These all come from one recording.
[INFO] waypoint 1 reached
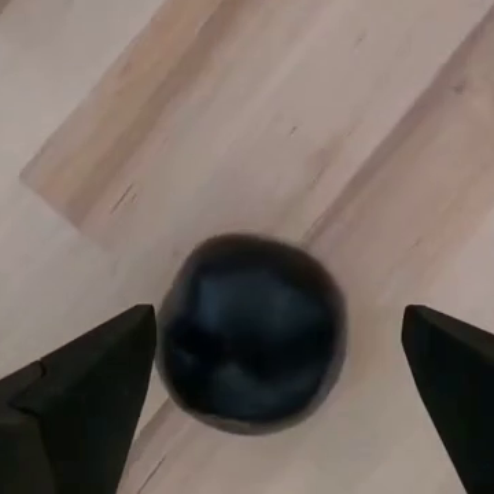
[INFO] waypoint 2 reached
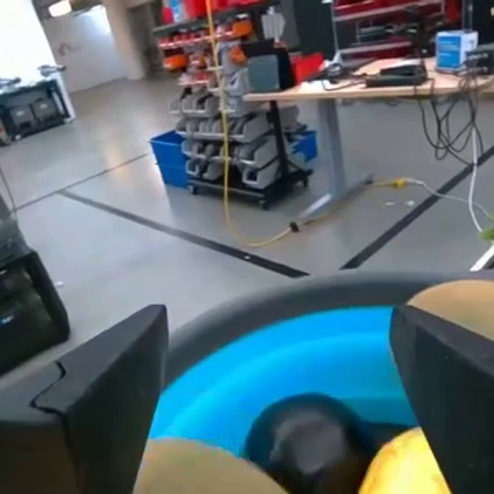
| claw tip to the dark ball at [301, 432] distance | 3 inches |
